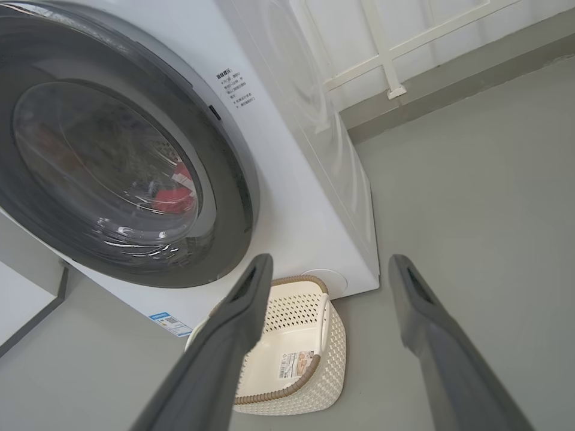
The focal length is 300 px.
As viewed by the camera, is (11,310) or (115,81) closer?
(115,81)

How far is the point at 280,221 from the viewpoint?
51.0cm

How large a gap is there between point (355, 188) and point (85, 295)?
4.907 ft

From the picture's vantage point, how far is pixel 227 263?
52.3 cm

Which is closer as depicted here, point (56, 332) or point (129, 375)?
point (129, 375)

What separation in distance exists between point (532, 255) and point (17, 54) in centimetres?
81.6

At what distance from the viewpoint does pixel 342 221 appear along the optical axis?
0.498 metres

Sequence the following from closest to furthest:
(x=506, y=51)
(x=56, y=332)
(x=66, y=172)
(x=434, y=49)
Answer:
(x=66, y=172) → (x=506, y=51) → (x=434, y=49) → (x=56, y=332)

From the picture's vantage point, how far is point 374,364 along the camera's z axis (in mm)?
501

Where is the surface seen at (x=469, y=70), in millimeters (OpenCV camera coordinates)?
(656, -526, 1030)

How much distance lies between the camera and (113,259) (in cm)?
59.7

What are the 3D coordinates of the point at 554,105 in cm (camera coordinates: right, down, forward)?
(74.7, -31.5, 75.6)

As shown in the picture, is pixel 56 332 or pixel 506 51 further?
pixel 56 332

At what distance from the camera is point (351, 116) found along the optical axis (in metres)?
1.263

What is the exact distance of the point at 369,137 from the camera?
1.190 metres

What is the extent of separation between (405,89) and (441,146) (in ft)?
1.345

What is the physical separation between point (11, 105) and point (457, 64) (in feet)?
4.362

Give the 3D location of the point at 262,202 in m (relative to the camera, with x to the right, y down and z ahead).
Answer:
(-0.042, -0.020, 0.491)

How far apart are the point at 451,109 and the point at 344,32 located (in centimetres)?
50.2

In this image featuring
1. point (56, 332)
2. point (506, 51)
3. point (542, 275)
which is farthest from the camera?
point (56, 332)

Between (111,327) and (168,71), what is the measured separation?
3.633 feet

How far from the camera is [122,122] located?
0.508 m

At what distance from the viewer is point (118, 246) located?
59.6 cm
